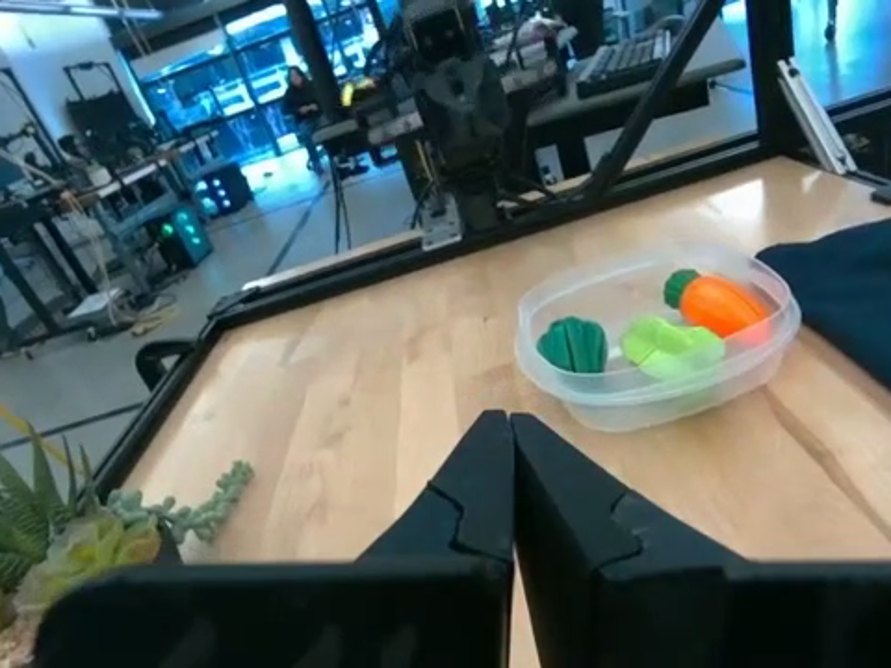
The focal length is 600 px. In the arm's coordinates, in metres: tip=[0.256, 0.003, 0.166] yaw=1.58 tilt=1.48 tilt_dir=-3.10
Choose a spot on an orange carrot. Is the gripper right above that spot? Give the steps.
Orange carrot: at (728, 305)
Going straight down, the gripper lands: below the image
Offset right in the image: about 0.131 m
Offset up in the image: about 0.273 m
Image right, in the arm's axes = (cos(yaw), sin(yaw)) = (cos(1.58), sin(1.58)) = (-0.009, 1.000)
Image up, in the arm's axes = (-sin(yaw), cos(yaw)) = (-1.000, -0.009)
Move = offset right * image right + offset up * image up = 0.131 * (-0.009, 1.000) + 0.273 * (-1.000, -0.009) = (-0.274, 0.129) m
Target = tip + move = (0.256, 0.003) + (-0.274, 0.129) = (-0.018, 0.132) m
Distance to move = sqrt((-0.274)^2 + 0.129^2) = 0.303 m
Lined up (within 0.02 m)? 0.303 >= 0.02, so no
